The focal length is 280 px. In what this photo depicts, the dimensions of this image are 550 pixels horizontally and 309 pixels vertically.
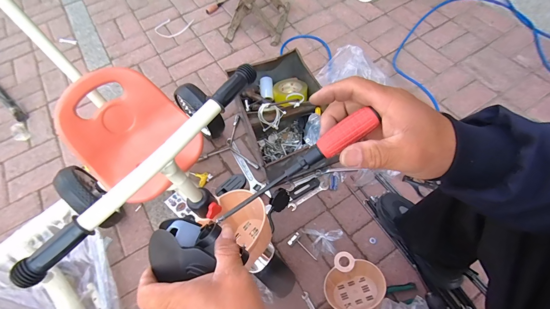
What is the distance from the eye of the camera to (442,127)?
9.60 inches

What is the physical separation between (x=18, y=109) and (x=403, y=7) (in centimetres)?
164.9

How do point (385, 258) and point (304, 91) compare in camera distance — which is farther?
point (304, 91)

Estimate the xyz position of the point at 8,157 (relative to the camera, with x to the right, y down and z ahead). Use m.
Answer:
(-0.937, 0.012, 0.977)

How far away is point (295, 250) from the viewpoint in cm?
81.7

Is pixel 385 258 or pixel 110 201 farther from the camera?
pixel 385 258

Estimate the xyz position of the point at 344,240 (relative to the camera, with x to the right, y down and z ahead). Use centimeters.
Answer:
(20.7, 25.4, 82.3)

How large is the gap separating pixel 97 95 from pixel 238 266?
54.4 centimetres

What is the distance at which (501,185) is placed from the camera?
0.257 meters

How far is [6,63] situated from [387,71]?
158.4 cm

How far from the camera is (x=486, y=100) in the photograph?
40.99 inches

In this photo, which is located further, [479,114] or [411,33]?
[411,33]

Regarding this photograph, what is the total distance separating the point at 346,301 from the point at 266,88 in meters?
0.724

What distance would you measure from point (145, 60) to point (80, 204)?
2.330 ft

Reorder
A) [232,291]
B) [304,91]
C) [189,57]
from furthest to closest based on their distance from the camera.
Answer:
[189,57] > [304,91] > [232,291]

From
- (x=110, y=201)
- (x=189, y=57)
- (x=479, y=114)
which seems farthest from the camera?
(x=189, y=57)

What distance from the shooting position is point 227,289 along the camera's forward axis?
26.1 cm

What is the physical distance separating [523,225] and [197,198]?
42.4cm

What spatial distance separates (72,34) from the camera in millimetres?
1252

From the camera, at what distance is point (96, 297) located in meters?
0.748

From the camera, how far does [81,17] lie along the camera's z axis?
4.220 feet

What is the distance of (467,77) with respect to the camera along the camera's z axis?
1081 mm

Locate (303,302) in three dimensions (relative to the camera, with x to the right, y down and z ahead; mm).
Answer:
(77, 401, 750)
